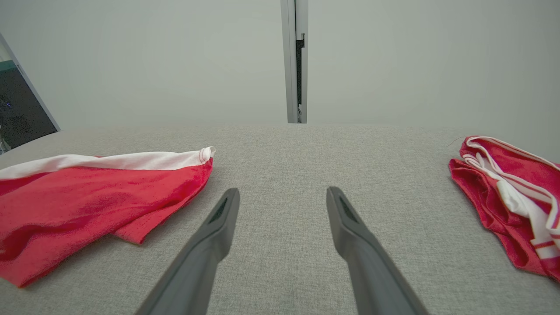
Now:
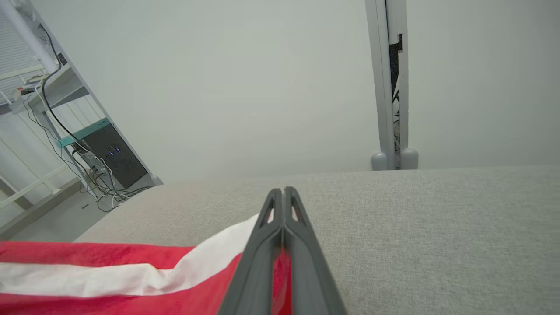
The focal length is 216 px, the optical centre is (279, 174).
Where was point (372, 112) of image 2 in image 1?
[282, 90]
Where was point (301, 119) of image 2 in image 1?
[226, 86]
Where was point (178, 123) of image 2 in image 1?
[100, 72]
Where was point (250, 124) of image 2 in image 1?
[178, 84]
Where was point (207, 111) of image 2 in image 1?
[135, 65]
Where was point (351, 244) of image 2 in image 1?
[244, 144]
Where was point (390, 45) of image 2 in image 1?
[296, 40]
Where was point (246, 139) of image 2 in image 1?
[174, 98]
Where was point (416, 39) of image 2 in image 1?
[313, 39]
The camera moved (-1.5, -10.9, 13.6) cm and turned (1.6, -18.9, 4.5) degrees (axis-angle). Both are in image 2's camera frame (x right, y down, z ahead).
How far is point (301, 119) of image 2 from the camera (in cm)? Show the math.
In image 1: (226, 86)
Lens distortion: small
Without the rotation = (226, 86) rotated by (-1.6, 18.9, -4.5) degrees = (292, 97)
Shift in y = 97 − 119 = -22 px
Pixels from centre = 97 − 174 = -77 px
Depth = (focal length × move down − pixels from centre × move ahead) ÷ shift = (216 × (-10.9) − (-77) × 13.6) ÷ (-22) = (-2354.4 − (-1047.2)) ÷ (-22) = -1307.2 ÷ (-22) = 59.4 cm
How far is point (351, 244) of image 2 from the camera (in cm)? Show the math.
In image 1: (244, 144)
Lens distortion: small
Without the rotation = (244, 144) rotated by (-1.6, 18.9, -4.5) degrees = (314, 150)
Shift in y = 150 − 244 = -94 px
Pixels from centre = 150 − 174 = -24 px
Depth = (focal length × move down − pixels from centre × move ahead) ÷ shift = (216 × (-10.9) − (-24) × 13.6) ÷ (-94) = (-2354.4 − (-326.4)) ÷ (-94) = -2028 ÷ (-94) = 21.6 cm
